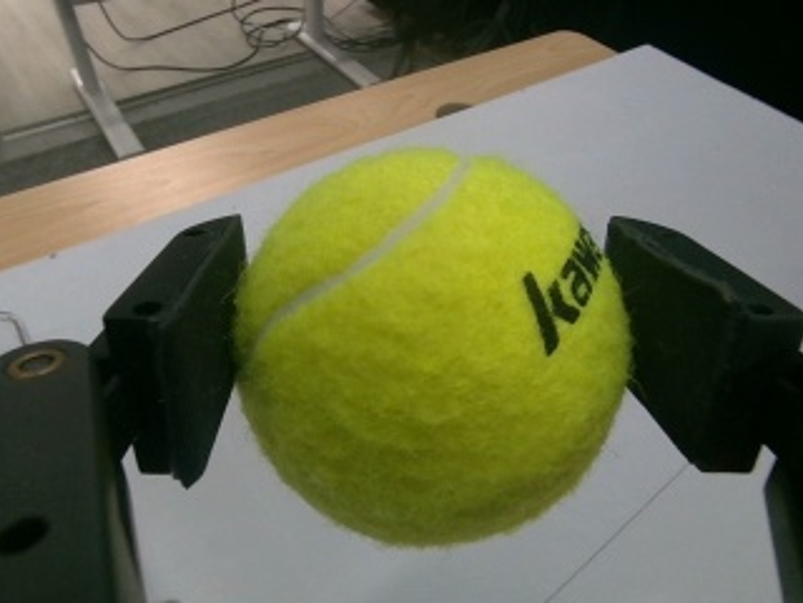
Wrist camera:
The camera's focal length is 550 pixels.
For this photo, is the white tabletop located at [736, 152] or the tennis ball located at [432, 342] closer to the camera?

Pretty sure it's the tennis ball.

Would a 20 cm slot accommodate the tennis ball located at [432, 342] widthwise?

yes

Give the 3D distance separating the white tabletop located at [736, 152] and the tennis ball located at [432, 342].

approx 49.9 cm

